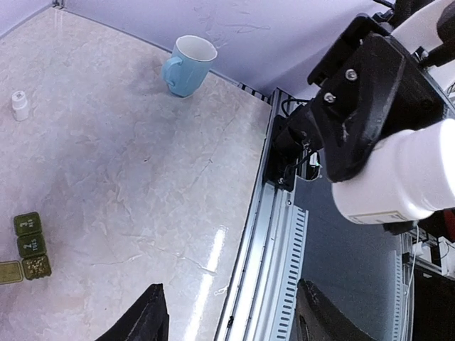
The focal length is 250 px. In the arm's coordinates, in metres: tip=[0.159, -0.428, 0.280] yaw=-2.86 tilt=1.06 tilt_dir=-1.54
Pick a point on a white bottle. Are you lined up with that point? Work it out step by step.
White bottle: pixel (405, 182)
Where the gripper would land if lowered straight down: (152, 301)
Gap right in the image ≈ 0.031 m
Gap up in the image ≈ 0.024 m
Image right, in the arm's axes = (cos(yaw), sin(yaw)) = (cos(-2.86), sin(-2.86)) = (-0.961, -0.278)
Image up, in the arm's axes = (-sin(yaw), cos(yaw)) = (0.278, -0.961)
Move = gap right × image right + gap up × image up = 0.031 × (-0.961, -0.278) + 0.024 × (0.278, -0.961) = (-0.023, -0.032) m
Target = tip + move = (0.159, -0.428) + (-0.023, -0.032) = (0.136, -0.460) m
Length of the move = √((-0.023)² + (-0.032)²) = 0.039 m
Lined up (within 0.02 m)? 0.039 ≥ 0.02, so no
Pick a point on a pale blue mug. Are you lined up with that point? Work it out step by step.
Pale blue mug: pixel (183, 71)
Where the gripper would land if lowered straight down: (152, 301)
Gap right in the image ≈ -0.006 m, after correcting for the viewing angle (in raw pixels, the point is right of the landing spot)
Gap up in the image ≈ 0.379 m
Image right, in the arm's axes = (cos(yaw), sin(yaw)) = (cos(-2.86), sin(-2.86)) = (-0.961, -0.278)
Image up, in the arm's axes = (-sin(yaw), cos(yaw)) = (0.278, -0.961)
Move = gap right × image right + gap up × image up = -0.006 × (-0.961, -0.278) + 0.379 × (0.278, -0.961) = (0.111, -0.363) m
Target = tip + move = (0.159, -0.428) + (0.111, -0.363) = (0.270, -0.791) m
Length of the move = √(0.111² + (-0.363)²) = 0.380 m
Lined up (within 0.02 m)? 0.380 ≥ 0.02, so no
